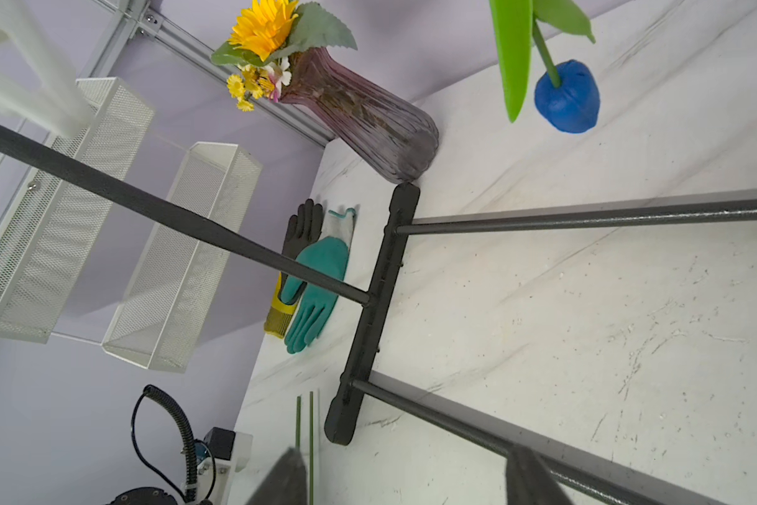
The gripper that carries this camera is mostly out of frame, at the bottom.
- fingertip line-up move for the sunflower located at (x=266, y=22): 14.1 cm left, then 7.6 cm up
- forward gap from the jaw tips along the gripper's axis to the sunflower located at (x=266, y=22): 40.3 cm
